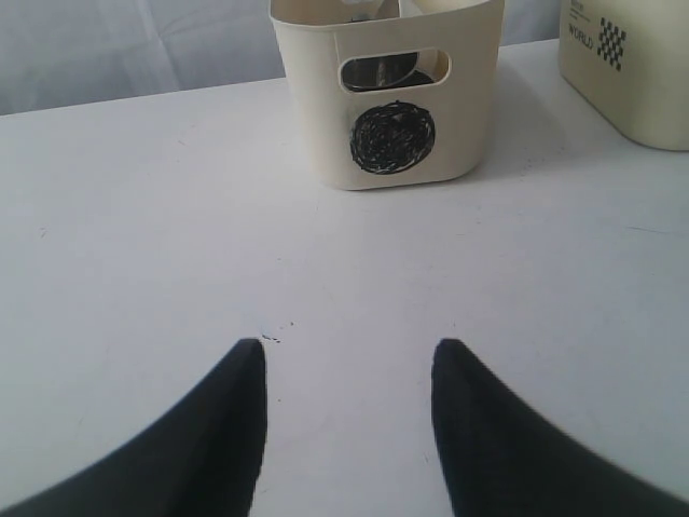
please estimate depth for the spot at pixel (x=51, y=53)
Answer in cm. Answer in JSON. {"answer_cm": 65.9}
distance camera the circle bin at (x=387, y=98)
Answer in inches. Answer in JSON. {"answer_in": 14.1}
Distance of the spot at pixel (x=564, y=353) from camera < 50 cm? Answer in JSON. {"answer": true}
